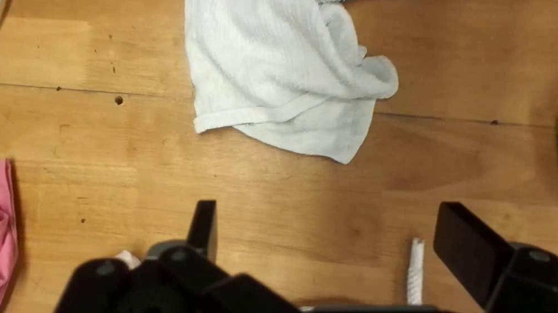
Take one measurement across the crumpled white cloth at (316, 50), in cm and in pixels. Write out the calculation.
Real span ≈ 21.5 cm
Opposite edges: (184, 23), (395, 67)
Apparent span = √((395 − 184)² + (67 − 23)²) = 216 px
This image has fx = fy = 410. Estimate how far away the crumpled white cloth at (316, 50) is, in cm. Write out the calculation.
Depth = focal length × real span / apparent span = 410 × 21.5 / 216 = 40.8 cm
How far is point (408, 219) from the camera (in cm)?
40.7
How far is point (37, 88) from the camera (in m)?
0.451
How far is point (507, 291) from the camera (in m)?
0.092
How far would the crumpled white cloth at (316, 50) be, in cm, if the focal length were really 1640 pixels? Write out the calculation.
Depth = focal length × real span / apparent span = 1640 × 21.5 / 216 = 163.2 cm
